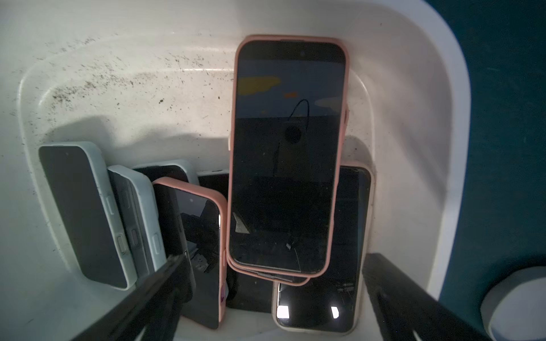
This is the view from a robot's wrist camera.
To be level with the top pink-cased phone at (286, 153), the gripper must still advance 6.4cm.
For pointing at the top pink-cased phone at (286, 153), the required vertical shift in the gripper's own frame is up.
